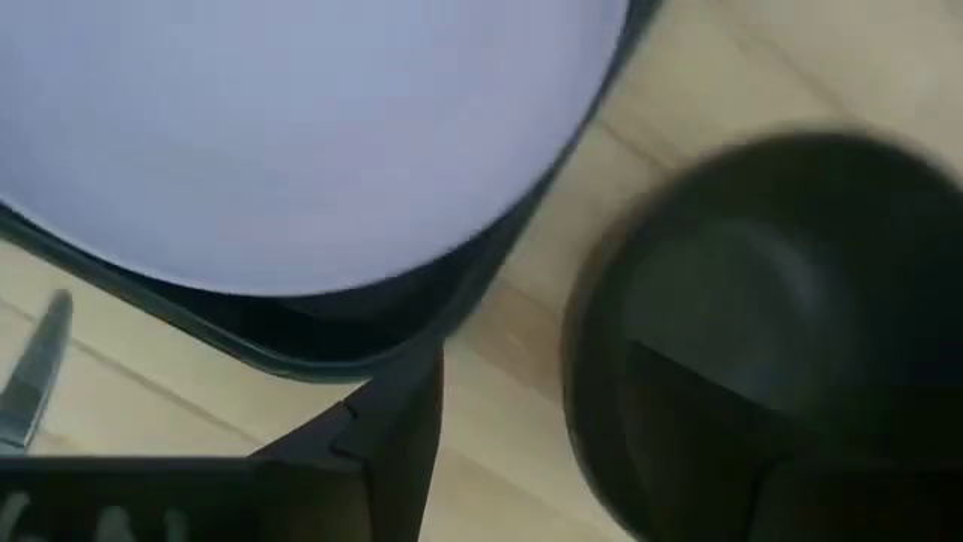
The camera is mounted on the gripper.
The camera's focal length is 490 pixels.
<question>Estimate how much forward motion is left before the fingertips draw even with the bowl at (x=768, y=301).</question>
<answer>About 10.6 centimeters.</answer>
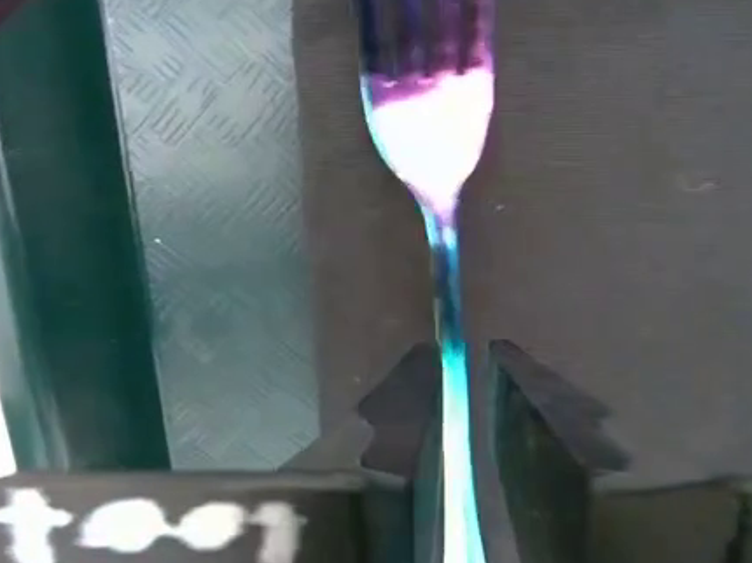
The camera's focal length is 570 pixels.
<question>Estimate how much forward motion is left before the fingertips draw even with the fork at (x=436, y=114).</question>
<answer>About 1.6 centimeters.</answer>
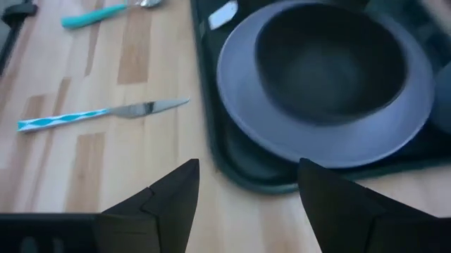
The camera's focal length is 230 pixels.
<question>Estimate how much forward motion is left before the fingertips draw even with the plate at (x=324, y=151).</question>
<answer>About 14.0 centimeters.</answer>
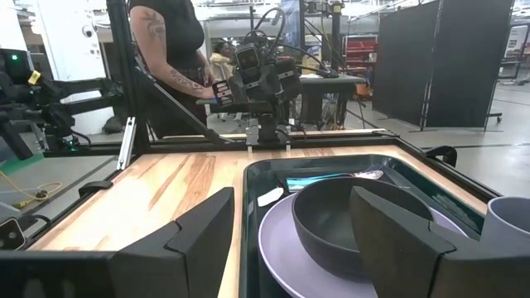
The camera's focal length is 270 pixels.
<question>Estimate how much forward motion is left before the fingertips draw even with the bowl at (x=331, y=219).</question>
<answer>About 20.9 centimeters.</answer>
